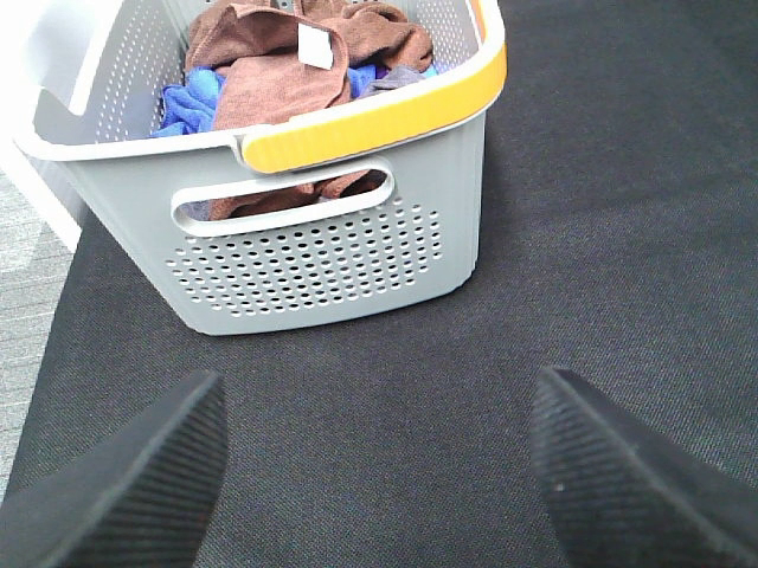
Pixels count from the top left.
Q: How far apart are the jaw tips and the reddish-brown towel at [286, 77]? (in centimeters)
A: 39.4 cm
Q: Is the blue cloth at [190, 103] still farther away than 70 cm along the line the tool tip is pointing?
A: no
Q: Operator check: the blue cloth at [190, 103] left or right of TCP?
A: left
